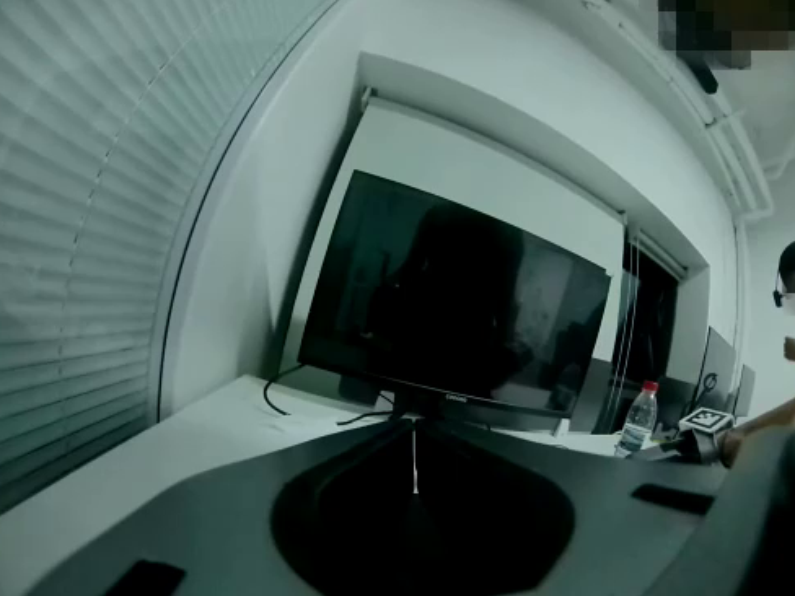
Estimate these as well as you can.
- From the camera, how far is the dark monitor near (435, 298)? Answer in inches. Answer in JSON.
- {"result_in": 17.8}
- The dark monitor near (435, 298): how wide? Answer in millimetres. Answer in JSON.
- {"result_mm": 377}
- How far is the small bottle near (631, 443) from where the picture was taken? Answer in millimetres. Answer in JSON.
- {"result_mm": 371}
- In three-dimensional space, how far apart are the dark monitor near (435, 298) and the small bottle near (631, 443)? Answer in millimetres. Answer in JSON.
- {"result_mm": 516}
